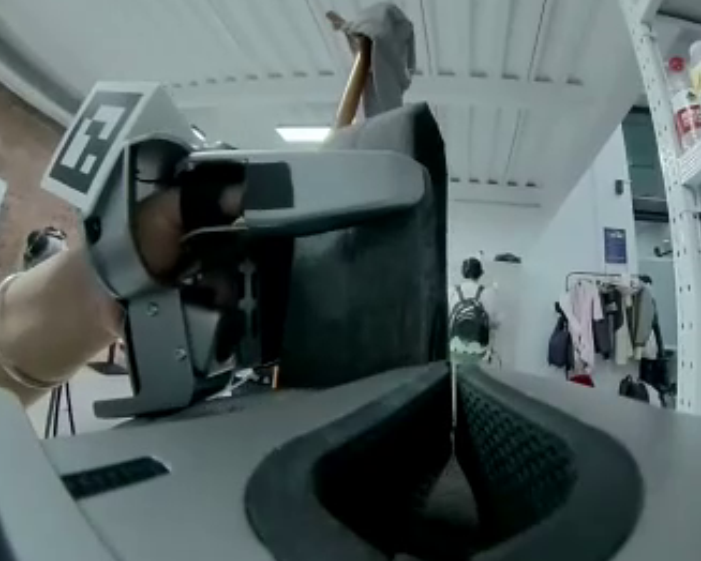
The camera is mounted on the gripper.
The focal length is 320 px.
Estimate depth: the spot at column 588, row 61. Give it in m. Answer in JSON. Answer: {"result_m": 1.38}
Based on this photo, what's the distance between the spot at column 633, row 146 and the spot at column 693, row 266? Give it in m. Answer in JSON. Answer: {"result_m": 4.90}
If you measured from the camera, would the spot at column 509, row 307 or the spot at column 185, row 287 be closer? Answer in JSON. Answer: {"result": "spot at column 185, row 287"}
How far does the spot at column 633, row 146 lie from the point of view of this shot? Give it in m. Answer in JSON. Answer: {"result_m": 3.20}
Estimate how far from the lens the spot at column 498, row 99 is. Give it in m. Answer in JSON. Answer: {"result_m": 1.85}
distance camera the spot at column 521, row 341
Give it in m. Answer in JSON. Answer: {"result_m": 3.19}
